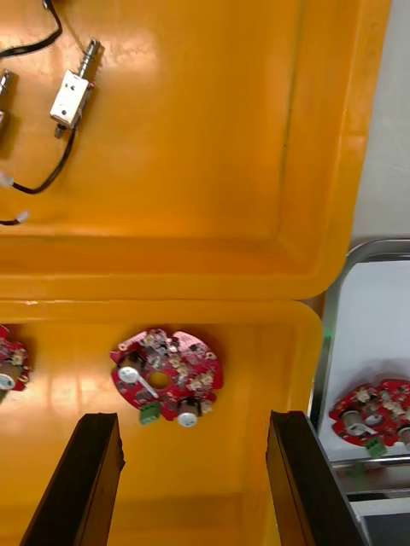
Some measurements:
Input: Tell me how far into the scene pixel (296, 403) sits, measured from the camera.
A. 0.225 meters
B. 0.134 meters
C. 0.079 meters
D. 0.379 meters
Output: A
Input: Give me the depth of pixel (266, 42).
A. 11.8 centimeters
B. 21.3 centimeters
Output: B
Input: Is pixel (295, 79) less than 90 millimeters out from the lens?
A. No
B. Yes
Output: A
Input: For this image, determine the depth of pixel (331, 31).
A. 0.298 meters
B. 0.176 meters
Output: B
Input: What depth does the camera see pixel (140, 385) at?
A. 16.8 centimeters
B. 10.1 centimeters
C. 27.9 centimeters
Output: C
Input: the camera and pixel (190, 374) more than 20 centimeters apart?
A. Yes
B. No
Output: A
